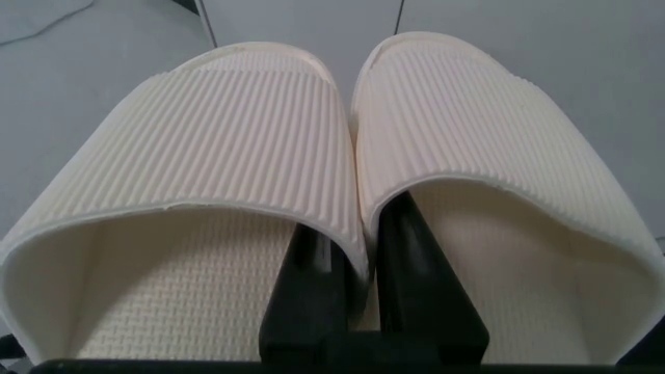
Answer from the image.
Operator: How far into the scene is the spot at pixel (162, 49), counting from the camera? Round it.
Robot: Around 96 cm.
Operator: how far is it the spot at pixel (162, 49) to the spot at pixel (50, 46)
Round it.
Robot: It comes to 33 cm.
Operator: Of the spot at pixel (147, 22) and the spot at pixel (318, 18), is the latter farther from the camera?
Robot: no
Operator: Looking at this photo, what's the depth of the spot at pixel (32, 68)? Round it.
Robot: 94 cm, roughly.
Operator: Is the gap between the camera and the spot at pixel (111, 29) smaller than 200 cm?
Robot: yes
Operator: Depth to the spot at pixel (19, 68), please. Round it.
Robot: Looks like 94 cm.
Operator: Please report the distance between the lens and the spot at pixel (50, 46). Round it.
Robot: Estimated at 97 cm.
